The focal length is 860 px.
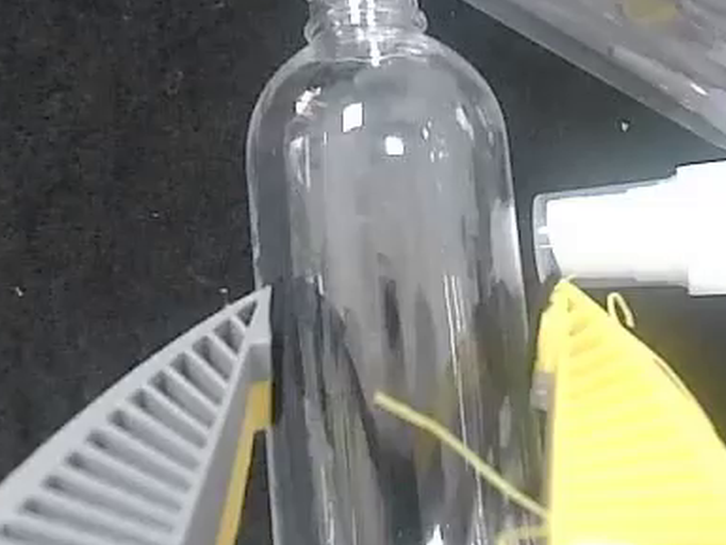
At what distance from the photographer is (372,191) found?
4.91 inches

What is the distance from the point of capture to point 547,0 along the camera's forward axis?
0.143 m

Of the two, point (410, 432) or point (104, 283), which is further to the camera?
point (104, 283)

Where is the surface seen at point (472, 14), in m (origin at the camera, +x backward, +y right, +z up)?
(-0.166, 0.022, 0.051)

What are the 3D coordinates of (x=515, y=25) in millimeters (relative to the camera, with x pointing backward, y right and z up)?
(-152, 28, 45)

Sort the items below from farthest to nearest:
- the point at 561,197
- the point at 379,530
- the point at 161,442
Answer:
1. the point at 561,197
2. the point at 379,530
3. the point at 161,442

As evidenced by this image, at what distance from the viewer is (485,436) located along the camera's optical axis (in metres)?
0.125

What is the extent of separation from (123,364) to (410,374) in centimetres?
5.9

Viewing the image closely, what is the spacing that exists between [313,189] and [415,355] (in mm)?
29

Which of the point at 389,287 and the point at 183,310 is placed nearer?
the point at 389,287

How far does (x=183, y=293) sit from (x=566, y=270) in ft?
0.226

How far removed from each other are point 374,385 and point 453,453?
0.015 meters

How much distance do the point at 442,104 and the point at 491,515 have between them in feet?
0.195

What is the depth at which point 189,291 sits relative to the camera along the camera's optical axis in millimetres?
158

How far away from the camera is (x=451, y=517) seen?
0.402 feet

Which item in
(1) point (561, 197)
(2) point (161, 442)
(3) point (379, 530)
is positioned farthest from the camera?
(1) point (561, 197)

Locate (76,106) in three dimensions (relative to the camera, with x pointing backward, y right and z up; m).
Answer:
(-0.159, -0.054, 0.031)

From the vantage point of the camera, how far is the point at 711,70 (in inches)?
5.66

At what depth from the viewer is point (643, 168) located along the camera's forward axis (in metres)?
0.165

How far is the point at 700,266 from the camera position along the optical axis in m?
0.145

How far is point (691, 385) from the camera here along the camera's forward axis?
0.537 ft

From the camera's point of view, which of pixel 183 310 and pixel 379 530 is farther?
pixel 183 310
